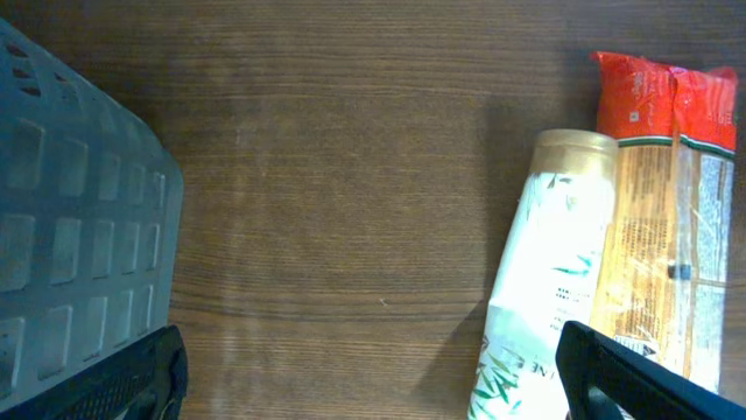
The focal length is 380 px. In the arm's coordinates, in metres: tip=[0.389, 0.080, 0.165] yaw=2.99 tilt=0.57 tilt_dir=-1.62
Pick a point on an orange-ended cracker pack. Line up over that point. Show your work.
Orange-ended cracker pack: pixel (667, 104)
Spot straight below the gripper: (388, 286)
Gap right in the image ≈ 0.171 m
Gap up in the image ≈ 0.115 m
Image right, in the arm's axes = (cos(yaw), sin(yaw)) = (cos(2.99), sin(2.99)) = (-0.989, 0.151)
Image up, in the arm's axes = (-sin(yaw), cos(yaw)) = (-0.151, -0.989)
Move = gap right · image right + gap up · image up = 0.171 · (-0.989, 0.151) + 0.115 · (-0.151, -0.989) = (-0.186, -0.088) m
Target = tip + move = (0.389, 0.080) + (-0.186, -0.088) = (0.203, -0.008) m
Length of the move = √((-0.186)² + (-0.088)²) = 0.206 m
Lined up before the move (within 0.02 m)? 0.206 ≥ 0.02, so no
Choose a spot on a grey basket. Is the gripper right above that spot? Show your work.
Grey basket: pixel (91, 182)
Spot straight below the gripper: (388, 286)
Gap right in the image ≈ -0.132 m
Gap up in the image ≈ 0.054 m
Image right, in the arm's axes = (cos(yaw), sin(yaw)) = (cos(2.99), sin(2.99)) = (-0.989, 0.151)
Image up, in the arm's axes = (-sin(yaw), cos(yaw)) = (-0.151, -0.989)
Move = gap right · image right + gap up · image up = -0.132 · (-0.989, 0.151) + 0.054 · (-0.151, -0.989) = (0.122, -0.073) m
Target = tip + move = (0.389, 0.080) + (0.122, -0.073) = (0.511, 0.007) m
Length of the move = √(0.122² + (-0.073)²) = 0.142 m
Lined up (within 0.02 m)? 0.142 ≥ 0.02, so no
